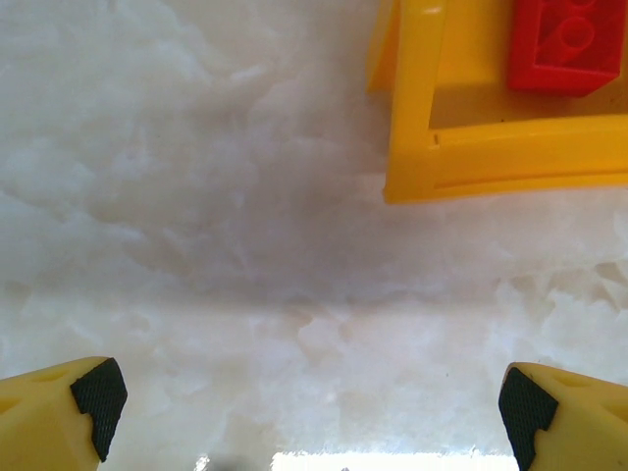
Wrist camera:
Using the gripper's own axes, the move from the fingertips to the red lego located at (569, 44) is 9.6 centimetres right, 7.4 centimetres up and 9.0 centimetres forward.
